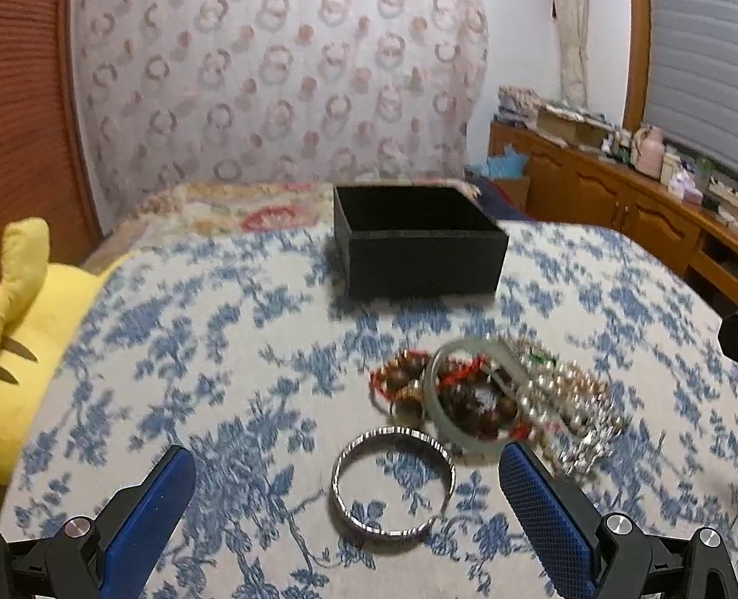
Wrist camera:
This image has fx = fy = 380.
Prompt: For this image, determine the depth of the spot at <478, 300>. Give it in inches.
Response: 12.1

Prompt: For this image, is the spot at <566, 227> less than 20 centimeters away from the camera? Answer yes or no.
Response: No.

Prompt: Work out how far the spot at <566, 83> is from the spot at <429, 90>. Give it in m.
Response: 0.828

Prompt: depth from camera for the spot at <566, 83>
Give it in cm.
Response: 173.8

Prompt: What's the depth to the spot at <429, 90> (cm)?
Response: 195.0

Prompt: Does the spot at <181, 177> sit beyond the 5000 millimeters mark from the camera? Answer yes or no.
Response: No.

